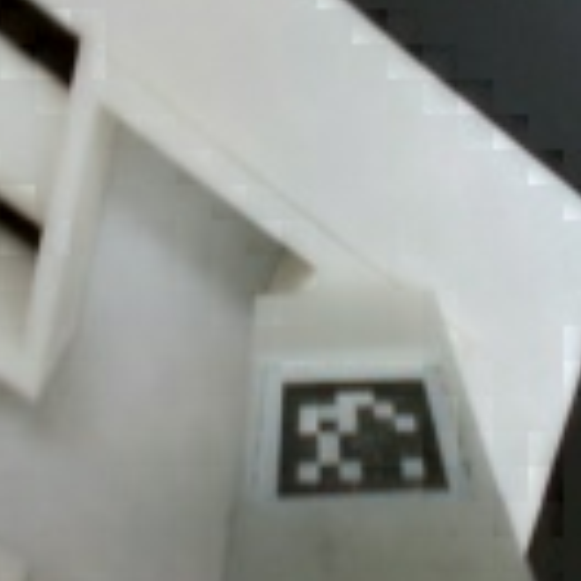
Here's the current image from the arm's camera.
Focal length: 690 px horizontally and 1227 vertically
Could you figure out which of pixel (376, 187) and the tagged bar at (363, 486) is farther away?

Pixel (376, 187).

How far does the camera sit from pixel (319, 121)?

11.5cm.

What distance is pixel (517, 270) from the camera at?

11.9cm.

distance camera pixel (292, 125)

11.5cm.

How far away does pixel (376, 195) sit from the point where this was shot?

11.7cm.

